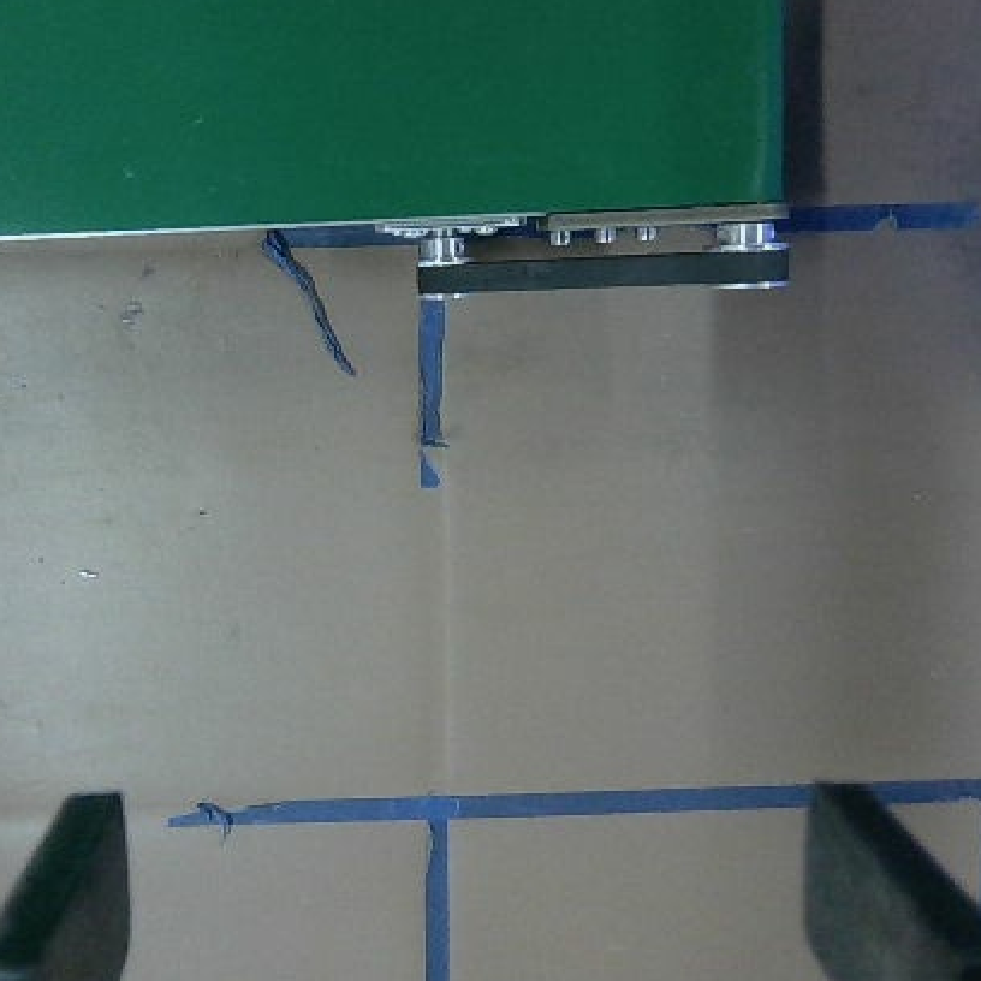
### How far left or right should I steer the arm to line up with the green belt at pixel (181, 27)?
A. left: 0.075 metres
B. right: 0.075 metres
A. left: 0.075 metres

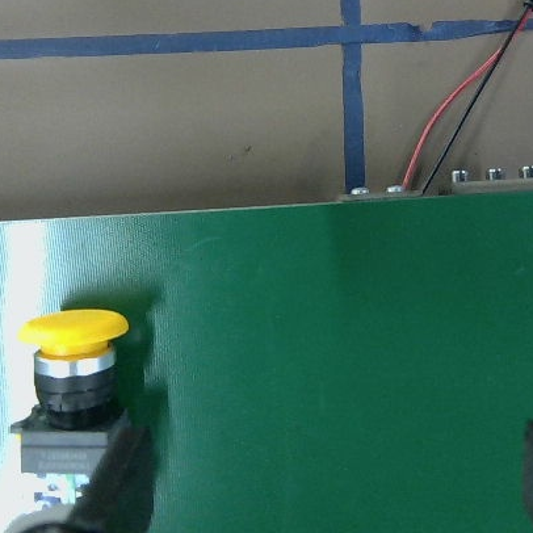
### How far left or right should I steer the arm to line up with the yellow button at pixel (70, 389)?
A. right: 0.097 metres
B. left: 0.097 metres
B. left: 0.097 metres

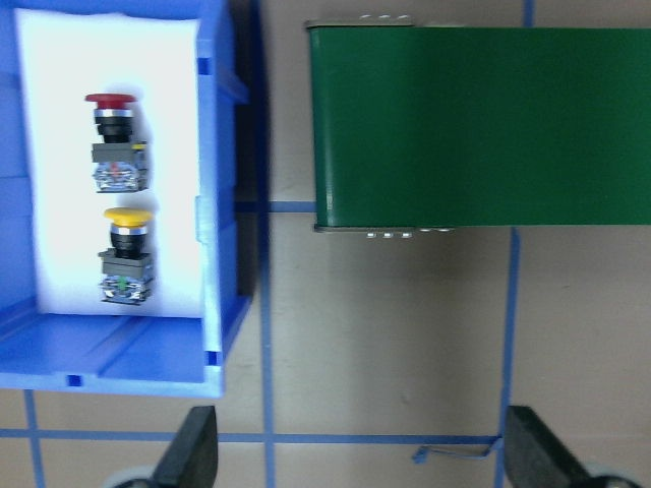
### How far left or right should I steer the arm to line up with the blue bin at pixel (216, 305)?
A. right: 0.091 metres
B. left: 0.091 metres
B. left: 0.091 metres

